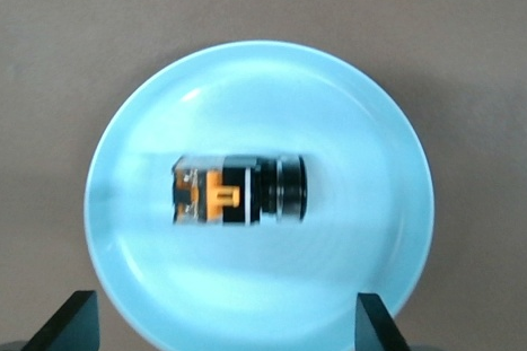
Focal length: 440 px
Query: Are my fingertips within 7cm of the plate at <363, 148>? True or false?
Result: False.
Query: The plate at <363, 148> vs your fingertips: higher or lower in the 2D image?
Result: Higher.
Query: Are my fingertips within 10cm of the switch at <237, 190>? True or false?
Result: True.
